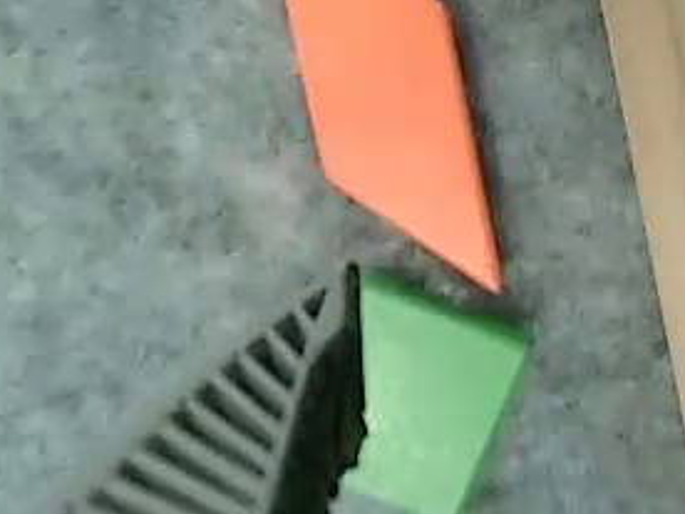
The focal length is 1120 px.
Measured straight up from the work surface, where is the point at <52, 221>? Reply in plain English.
Its height is 0.000 m.
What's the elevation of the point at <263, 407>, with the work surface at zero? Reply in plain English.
Its height is 0.091 m.
